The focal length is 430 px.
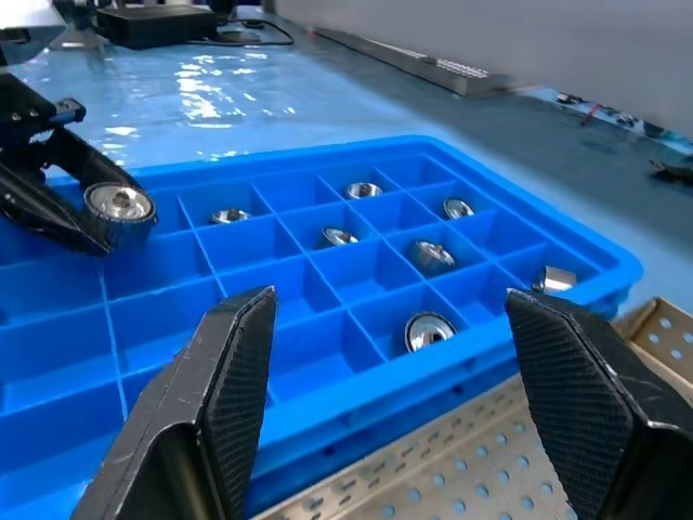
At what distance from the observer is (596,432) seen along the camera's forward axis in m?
0.068

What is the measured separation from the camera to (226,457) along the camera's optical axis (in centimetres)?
6.6

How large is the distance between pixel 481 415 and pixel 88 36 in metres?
0.969

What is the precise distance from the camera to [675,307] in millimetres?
269

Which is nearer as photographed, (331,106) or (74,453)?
(74,453)

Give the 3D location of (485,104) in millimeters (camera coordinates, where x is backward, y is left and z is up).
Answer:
(-754, -251, 284)

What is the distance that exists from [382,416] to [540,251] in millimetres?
188

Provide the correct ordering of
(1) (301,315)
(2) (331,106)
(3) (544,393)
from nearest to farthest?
1. (3) (544,393)
2. (1) (301,315)
3. (2) (331,106)

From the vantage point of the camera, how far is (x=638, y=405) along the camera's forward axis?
0.061 meters

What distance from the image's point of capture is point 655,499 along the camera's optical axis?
6.2cm

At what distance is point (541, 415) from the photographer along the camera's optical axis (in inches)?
3.44

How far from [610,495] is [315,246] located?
25.7cm

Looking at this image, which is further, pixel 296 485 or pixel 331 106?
pixel 331 106

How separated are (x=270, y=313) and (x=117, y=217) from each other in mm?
151

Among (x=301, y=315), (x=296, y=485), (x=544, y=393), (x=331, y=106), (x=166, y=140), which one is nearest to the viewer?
(x=544, y=393)

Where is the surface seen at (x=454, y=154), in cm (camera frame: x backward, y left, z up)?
(-37.5, -9.7, 9.7)

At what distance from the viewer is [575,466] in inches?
2.91

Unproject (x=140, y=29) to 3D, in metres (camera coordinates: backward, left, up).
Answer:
(-0.814, 0.395, 0.455)

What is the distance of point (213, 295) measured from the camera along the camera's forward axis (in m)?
0.231

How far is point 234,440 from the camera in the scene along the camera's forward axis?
0.230ft

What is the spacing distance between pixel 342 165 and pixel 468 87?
54.6 cm

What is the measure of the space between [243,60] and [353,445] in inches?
32.54
